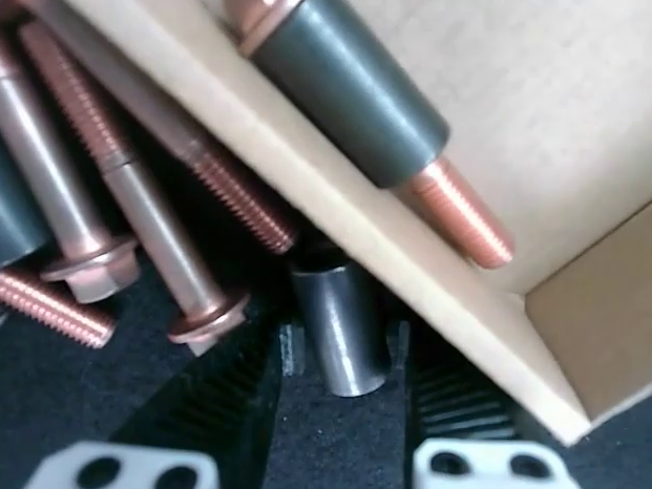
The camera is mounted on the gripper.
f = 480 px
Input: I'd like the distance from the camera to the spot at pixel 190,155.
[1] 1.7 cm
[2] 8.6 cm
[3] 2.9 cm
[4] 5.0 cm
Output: 2
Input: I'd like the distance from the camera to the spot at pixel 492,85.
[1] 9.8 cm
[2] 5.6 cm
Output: 1
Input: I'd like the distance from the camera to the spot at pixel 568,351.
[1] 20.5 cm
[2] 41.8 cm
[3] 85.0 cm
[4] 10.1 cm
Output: 4
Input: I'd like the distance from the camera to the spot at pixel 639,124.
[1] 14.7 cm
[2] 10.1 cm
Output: 2
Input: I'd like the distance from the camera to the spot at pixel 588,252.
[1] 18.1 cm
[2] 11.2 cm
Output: 2
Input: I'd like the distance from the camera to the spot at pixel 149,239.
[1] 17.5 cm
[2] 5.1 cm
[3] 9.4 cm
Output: 3
